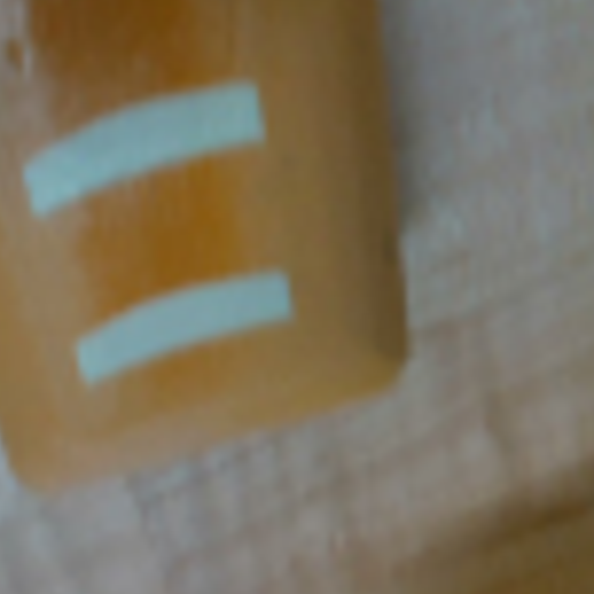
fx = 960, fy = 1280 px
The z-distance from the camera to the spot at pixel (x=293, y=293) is 11.1cm.
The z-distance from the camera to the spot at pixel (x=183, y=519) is 14.3cm.
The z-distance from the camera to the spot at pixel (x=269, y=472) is 14.1cm.
